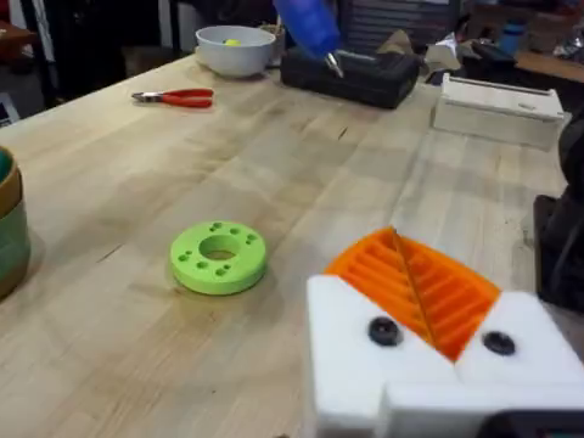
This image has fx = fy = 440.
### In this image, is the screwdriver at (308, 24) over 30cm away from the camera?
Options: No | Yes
Yes

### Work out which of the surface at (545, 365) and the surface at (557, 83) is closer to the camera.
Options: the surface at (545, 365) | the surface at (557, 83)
the surface at (545, 365)

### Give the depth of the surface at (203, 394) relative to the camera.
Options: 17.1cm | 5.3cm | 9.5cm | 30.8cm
30.8cm

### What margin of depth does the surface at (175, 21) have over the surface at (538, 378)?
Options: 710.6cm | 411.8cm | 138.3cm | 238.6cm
238.6cm

